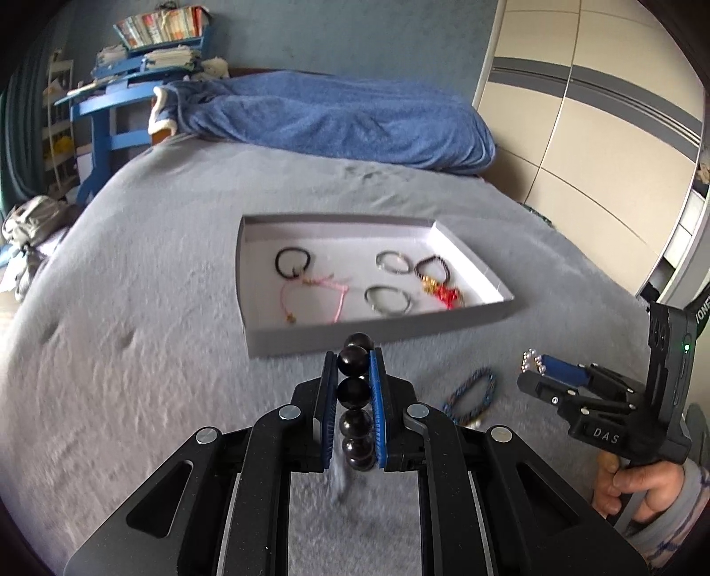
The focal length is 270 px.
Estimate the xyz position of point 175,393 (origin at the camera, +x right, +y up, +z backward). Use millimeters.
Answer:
(-132, -74, -159)

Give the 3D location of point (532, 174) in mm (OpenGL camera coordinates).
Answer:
(1076, 720, -1292)

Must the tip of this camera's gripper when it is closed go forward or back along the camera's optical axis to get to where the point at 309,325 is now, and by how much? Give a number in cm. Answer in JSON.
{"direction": "forward", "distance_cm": 6.1}

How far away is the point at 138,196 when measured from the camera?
1.177 feet

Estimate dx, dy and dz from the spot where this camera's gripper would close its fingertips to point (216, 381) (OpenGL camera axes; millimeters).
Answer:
(-103, -32, -47)

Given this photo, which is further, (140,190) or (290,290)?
(140,190)

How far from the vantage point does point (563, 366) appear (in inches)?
7.69

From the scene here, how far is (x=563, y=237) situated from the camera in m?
0.67

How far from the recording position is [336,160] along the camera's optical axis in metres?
0.83

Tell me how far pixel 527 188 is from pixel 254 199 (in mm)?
1608

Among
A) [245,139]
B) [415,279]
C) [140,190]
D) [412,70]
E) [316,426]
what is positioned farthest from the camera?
[412,70]

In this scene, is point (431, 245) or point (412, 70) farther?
point (412, 70)

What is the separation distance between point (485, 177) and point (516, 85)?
30.14 inches

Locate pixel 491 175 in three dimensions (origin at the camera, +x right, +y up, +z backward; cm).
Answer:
(95.5, 82.2, -161.3)

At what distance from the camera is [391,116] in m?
0.93

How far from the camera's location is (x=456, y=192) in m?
0.76

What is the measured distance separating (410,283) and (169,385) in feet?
0.89

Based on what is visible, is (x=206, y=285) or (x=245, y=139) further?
(x=245, y=139)

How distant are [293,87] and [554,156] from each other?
4.644ft

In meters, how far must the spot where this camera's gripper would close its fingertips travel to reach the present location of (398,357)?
0.11

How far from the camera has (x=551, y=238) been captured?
644mm

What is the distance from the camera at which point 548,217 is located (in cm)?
123.1

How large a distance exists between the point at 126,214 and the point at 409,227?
46.1cm

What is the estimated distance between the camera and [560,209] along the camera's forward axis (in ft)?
3.74

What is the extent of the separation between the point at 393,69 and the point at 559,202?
4.375ft

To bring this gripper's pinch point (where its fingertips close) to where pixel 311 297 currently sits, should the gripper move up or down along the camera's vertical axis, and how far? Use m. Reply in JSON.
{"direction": "up", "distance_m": 0.030}

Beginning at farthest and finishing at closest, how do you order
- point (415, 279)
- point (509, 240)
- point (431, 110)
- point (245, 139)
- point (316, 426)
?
point (431, 110) → point (245, 139) → point (509, 240) → point (415, 279) → point (316, 426)
